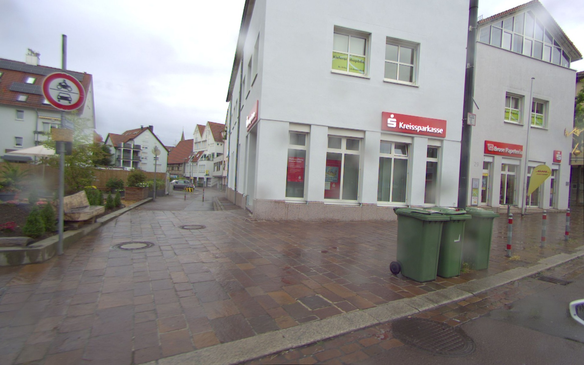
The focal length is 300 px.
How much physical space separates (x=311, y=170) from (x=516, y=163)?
541 inches

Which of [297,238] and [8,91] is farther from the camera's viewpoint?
[8,91]

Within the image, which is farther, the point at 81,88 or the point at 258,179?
the point at 258,179

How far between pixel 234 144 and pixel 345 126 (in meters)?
10.9

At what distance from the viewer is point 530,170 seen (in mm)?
16622

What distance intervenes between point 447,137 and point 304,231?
6981 mm

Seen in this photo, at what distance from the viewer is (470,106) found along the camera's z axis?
5.24 m

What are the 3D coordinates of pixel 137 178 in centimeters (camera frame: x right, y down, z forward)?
(-860, -31, 1642)

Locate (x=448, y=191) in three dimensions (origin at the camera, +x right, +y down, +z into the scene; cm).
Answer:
(627, 25, 1216)

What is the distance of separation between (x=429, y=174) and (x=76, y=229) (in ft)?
38.9

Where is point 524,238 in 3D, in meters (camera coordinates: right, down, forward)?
(4.88, 1.11, 6.36)

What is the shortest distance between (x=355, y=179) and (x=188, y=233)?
6.60 metres

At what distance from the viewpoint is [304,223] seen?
1051cm

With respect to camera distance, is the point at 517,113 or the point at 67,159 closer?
the point at 67,159

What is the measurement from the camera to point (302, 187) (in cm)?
1073

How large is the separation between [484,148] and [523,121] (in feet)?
11.3

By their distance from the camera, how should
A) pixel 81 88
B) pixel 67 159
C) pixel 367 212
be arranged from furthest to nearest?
pixel 67 159 → pixel 367 212 → pixel 81 88

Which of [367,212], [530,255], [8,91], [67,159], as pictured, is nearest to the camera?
[530,255]

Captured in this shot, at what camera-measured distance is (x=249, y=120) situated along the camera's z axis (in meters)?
11.7

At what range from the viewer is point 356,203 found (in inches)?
445

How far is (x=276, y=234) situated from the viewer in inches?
401

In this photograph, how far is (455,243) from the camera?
4.93 metres

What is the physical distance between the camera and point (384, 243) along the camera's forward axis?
38.2 ft
